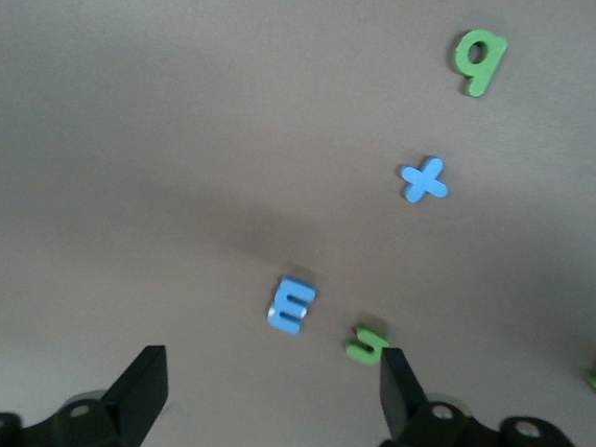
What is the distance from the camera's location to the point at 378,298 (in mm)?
273

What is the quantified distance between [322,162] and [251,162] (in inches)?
1.73

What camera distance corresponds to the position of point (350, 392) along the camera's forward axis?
297mm

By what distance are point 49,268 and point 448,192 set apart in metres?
0.28

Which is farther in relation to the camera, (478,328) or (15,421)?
(478,328)

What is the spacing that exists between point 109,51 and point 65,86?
3.6cm

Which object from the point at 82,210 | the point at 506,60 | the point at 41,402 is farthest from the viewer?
the point at 41,402

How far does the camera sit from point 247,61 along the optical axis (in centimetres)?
23.4

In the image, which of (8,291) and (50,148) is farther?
(8,291)

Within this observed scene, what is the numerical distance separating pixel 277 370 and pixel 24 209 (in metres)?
0.21

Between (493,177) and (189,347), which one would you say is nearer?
(493,177)

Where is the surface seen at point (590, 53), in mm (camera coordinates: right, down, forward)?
(161, -93, 220)

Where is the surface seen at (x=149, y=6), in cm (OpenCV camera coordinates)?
(-8.5, -12.4, 22.9)

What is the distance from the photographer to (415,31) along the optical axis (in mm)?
223

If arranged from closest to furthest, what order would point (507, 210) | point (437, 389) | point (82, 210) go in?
1. point (507, 210)
2. point (82, 210)
3. point (437, 389)

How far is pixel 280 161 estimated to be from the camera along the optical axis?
0.821 feet

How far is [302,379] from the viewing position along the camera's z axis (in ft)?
0.97

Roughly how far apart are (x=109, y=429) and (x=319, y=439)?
0.25 m

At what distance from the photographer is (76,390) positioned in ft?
1.03

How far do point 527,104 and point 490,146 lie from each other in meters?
0.03

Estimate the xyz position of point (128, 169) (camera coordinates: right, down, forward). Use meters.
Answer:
(-0.108, -0.035, 0.259)

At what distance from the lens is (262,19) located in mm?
227

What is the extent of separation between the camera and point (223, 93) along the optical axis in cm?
24.0
